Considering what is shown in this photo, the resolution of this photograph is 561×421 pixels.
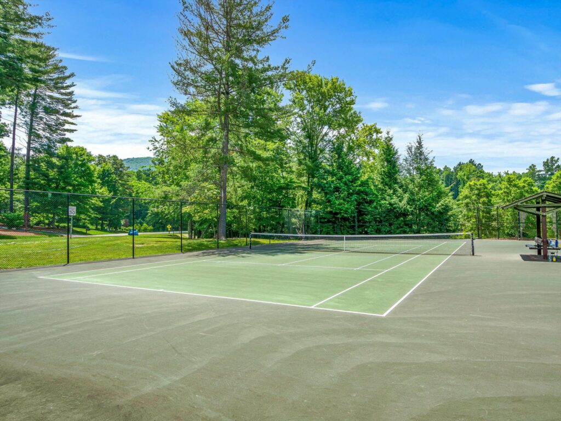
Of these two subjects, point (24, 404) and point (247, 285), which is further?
point (247, 285)

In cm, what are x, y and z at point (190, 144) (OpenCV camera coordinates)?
(-644, -471, 2455)

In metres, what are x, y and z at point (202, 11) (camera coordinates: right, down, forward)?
(-5.41, -13.85, 23.81)

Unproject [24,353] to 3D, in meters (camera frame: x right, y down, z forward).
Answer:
(-3.18, 1.77, 4.24)

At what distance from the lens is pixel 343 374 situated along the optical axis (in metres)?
3.57

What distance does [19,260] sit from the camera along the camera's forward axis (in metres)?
14.5

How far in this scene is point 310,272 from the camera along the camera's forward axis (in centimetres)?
1128

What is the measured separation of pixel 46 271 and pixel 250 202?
22041 millimetres

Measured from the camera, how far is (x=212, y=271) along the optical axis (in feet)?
38.5

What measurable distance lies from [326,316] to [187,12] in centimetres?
2426

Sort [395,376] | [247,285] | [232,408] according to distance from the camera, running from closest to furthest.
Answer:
[232,408] < [395,376] < [247,285]

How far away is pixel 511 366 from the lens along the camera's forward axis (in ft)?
12.2

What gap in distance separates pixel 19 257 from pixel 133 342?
1415 cm

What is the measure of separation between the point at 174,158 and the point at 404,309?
2436 centimetres

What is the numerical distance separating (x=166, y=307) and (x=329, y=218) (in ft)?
100

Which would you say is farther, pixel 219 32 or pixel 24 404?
pixel 219 32

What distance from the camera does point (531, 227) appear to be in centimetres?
4400

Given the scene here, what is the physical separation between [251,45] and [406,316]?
23507mm

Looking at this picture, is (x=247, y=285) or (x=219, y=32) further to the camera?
(x=219, y=32)

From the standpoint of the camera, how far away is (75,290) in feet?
27.4

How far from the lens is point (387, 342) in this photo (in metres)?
4.52

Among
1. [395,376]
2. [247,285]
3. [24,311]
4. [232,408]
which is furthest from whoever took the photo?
[247,285]

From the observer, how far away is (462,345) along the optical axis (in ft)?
14.4
